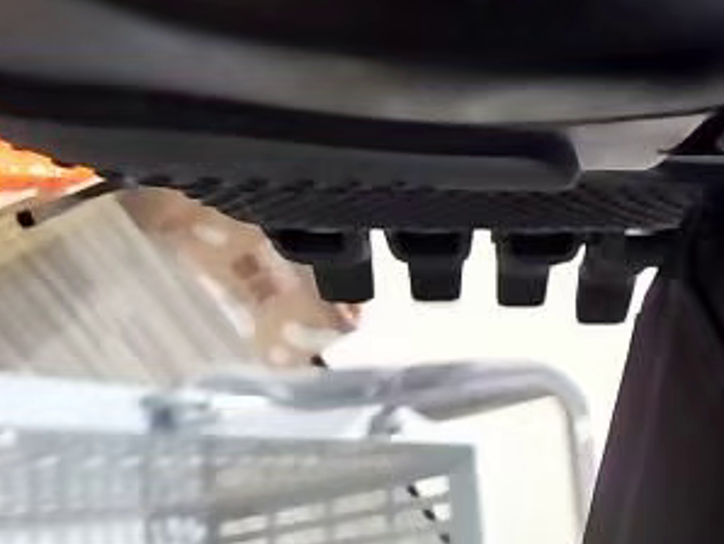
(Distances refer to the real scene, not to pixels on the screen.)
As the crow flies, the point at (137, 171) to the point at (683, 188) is 5 cm.
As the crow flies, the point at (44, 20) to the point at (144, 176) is 2 cm.
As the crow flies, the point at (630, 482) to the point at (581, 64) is 4 cm.
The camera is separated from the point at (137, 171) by 7 cm.
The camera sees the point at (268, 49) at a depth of 6 cm.
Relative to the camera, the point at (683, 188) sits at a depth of 7 cm.
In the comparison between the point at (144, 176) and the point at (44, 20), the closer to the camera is the point at (44, 20).
